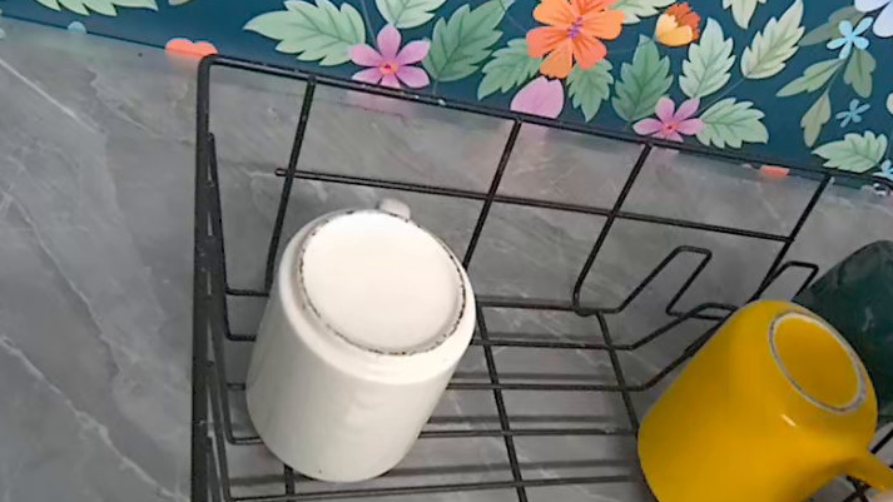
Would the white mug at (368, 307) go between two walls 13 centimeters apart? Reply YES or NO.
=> YES.
